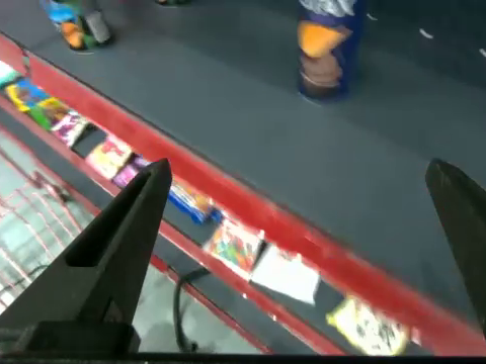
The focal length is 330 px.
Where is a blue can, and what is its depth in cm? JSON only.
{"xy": [331, 19], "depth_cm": 30.6}
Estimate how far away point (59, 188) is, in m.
1.304
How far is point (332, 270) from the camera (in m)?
0.309
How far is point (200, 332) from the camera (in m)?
1.111
